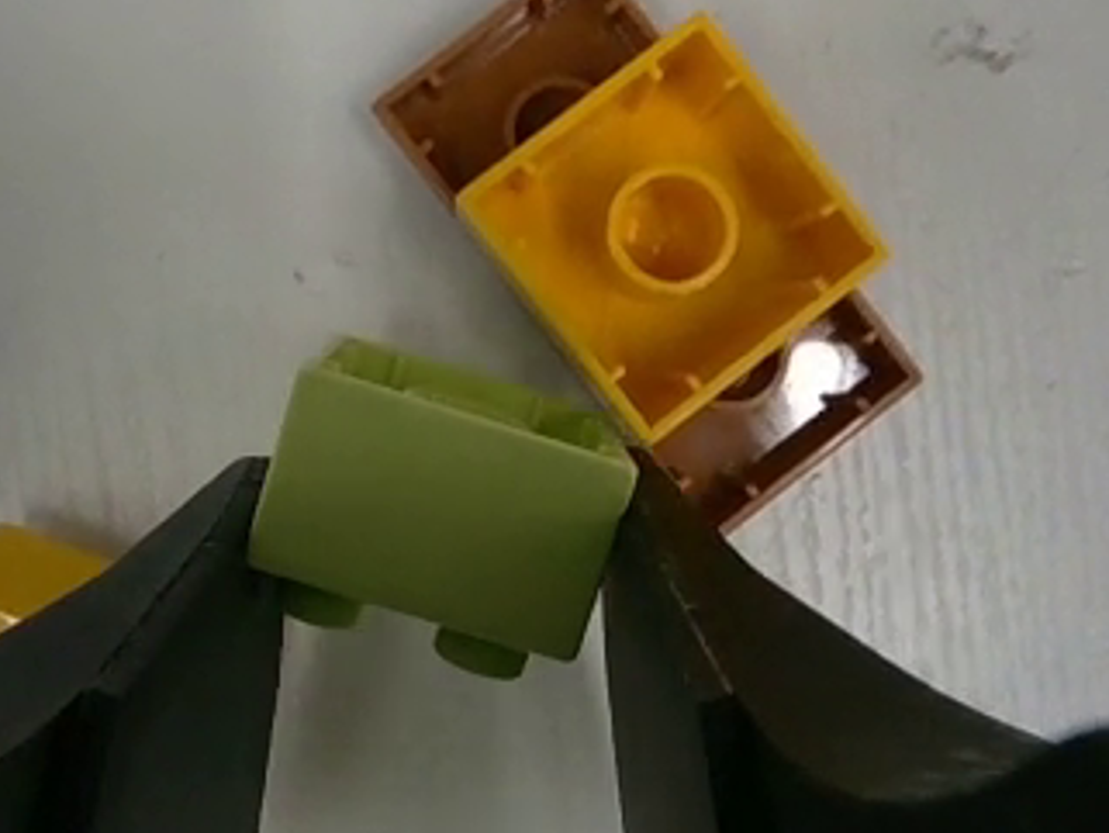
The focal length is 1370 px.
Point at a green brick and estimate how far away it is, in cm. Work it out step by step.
Pixel: (437, 492)
Endpoints: (275, 462), (606, 561)
Size in the image = √((606 − 275)² + (561 − 462)²) = 345 px
Physical size ≈ 3.1 cm
Depth = focal length × physical size / size in the image = 1370 × 3.1 / 345 = 12.3 cm
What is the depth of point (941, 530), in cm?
16.8
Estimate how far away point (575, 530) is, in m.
0.122
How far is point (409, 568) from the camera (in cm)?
12.3
